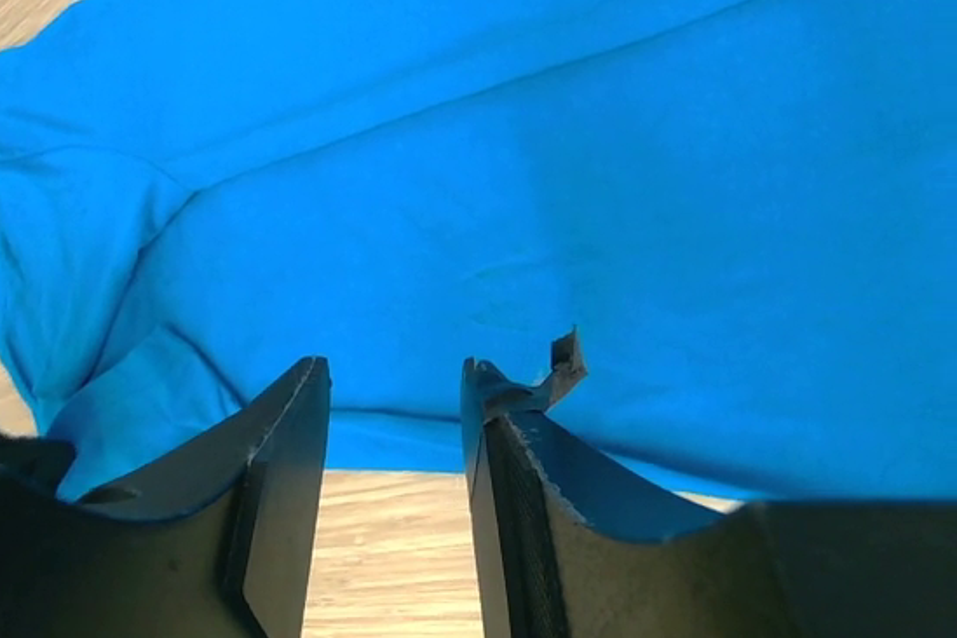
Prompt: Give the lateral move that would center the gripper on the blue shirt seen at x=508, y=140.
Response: Around 1.8in to the right.

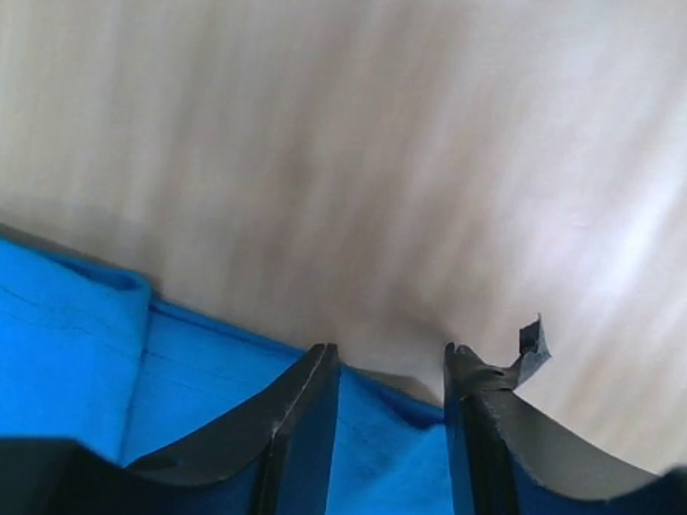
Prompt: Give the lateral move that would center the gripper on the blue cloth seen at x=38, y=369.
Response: Around 3.6in to the left.

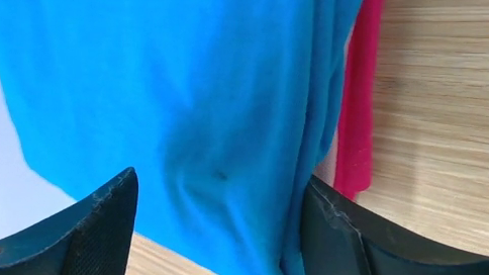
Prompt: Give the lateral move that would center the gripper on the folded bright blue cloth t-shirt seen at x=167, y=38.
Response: Around 0.8in to the left.

